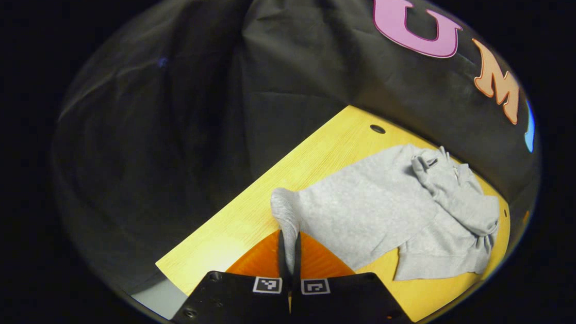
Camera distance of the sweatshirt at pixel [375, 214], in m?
0.209 meters

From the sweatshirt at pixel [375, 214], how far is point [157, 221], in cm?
62.0 centimeters

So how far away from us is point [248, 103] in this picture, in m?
0.601 meters

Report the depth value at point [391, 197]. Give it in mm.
233 millimeters

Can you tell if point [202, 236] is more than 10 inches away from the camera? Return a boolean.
false

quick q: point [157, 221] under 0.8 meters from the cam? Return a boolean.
true

